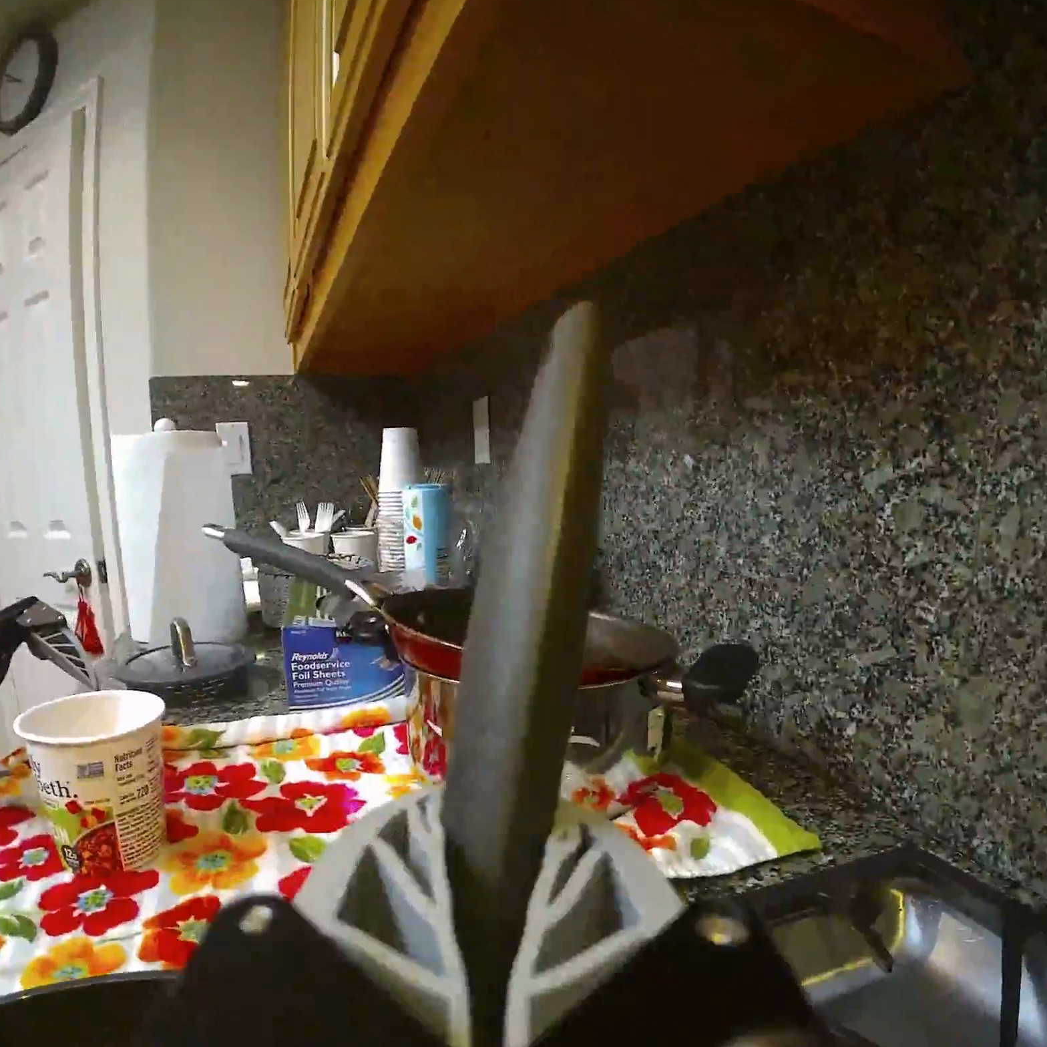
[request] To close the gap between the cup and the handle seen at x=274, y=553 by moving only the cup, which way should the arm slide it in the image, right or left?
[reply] right
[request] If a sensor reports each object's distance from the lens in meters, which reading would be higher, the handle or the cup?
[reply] the handle
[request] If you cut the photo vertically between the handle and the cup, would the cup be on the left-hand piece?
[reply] yes
